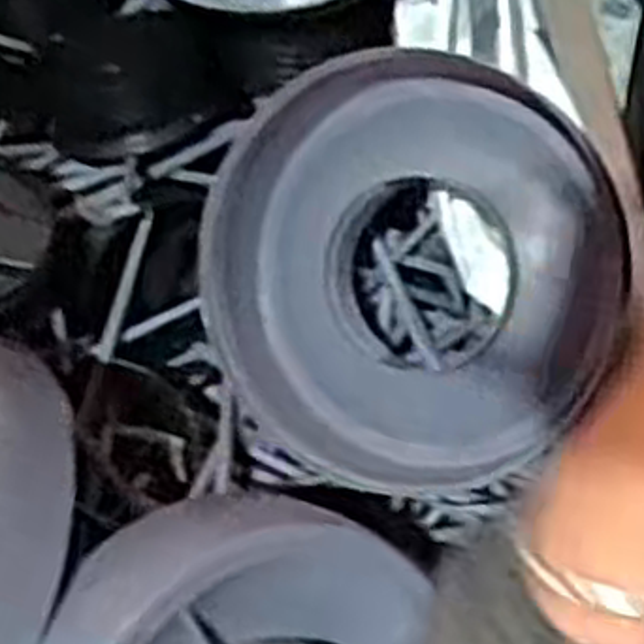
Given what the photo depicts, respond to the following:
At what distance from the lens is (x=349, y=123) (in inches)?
19.53

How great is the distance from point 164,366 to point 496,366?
0.14 meters

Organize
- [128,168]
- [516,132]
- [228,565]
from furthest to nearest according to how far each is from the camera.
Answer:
1. [128,168]
2. [516,132]
3. [228,565]

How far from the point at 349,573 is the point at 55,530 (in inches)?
3.67

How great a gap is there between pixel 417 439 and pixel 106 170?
170mm

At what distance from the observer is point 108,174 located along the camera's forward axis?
0.56 meters

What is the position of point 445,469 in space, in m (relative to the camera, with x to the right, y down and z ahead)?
(0.048, 0.058, 0.516)

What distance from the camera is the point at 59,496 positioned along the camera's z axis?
1.413 ft

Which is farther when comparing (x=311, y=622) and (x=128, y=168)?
(x=128, y=168)

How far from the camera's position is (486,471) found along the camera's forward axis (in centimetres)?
50.9

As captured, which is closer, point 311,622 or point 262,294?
point 311,622

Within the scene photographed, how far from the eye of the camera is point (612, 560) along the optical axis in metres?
0.33

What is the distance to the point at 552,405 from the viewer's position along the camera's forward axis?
500 mm

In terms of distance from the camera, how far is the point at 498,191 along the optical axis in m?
0.50

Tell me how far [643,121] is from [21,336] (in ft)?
0.84

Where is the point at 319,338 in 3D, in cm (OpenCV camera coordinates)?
(-0.1, 0.6, 51.8)

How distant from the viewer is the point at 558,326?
492 mm

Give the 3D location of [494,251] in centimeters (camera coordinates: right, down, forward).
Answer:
(6.7, -2.7, 51.2)

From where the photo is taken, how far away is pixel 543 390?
499 mm

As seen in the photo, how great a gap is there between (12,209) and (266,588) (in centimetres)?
19.4

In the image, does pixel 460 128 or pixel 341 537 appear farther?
pixel 460 128

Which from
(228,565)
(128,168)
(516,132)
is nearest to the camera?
(228,565)

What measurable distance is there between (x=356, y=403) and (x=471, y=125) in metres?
0.12
